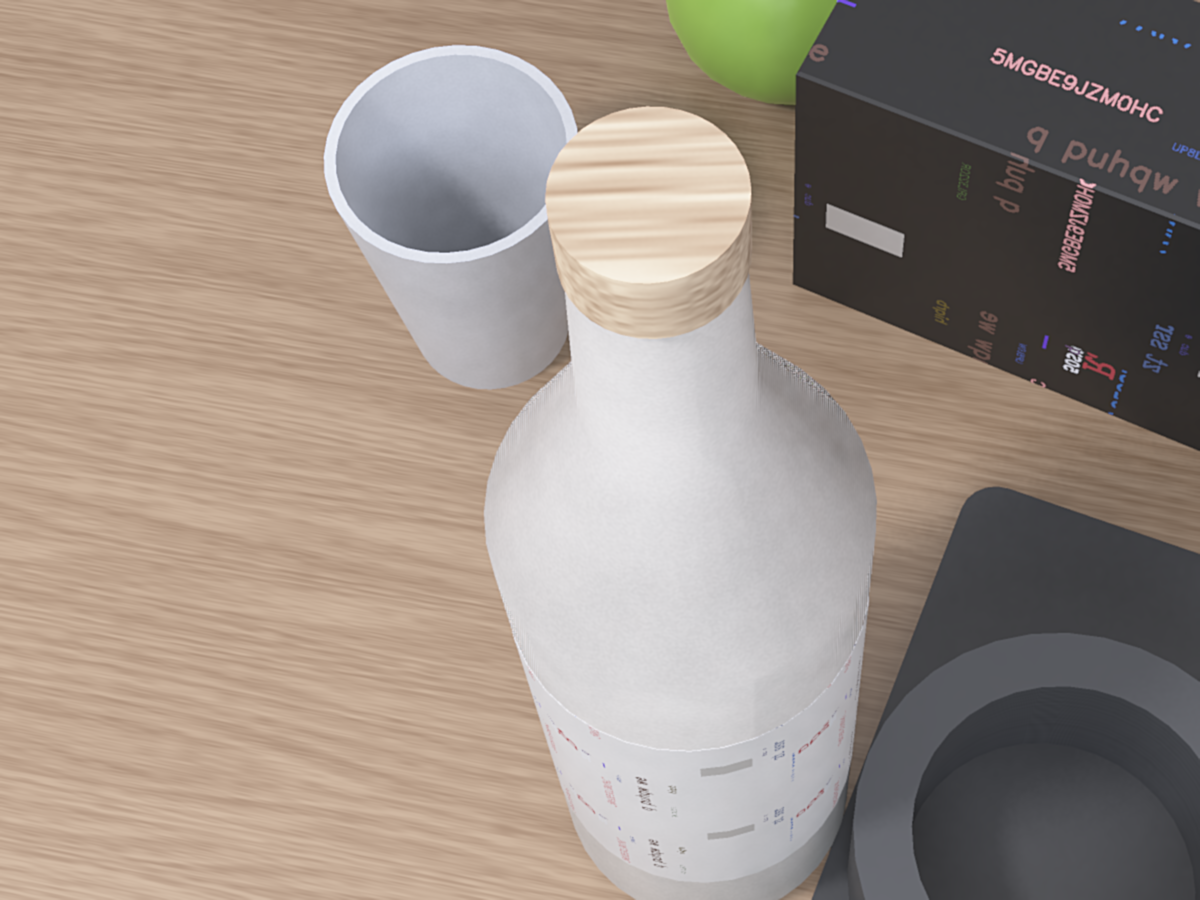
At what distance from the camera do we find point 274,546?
0.63m

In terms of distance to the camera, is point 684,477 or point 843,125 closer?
point 684,477

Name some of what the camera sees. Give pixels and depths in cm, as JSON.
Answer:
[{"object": "cup", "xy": [458, 189], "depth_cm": 63.2}]

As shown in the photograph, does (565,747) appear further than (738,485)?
Yes

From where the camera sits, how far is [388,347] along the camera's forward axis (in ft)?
2.14

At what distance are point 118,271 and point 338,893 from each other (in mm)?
210

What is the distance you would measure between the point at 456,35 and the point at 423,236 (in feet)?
0.31

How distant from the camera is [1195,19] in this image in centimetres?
55.0

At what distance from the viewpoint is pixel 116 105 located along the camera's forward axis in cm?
69.8

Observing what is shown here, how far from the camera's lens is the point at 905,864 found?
0.53 metres

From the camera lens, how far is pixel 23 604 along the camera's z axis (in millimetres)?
626

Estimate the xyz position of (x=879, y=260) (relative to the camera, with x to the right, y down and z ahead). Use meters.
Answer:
(0.079, -0.053, 0.613)

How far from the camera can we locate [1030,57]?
21.59 inches

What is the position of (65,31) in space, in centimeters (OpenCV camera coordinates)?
(-17.5, -13.7, 71.1)

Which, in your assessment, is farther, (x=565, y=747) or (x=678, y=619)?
(x=565, y=747)

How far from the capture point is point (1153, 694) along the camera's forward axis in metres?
0.54

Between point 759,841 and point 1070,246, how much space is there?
17.4 centimetres

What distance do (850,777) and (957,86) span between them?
0.19 metres
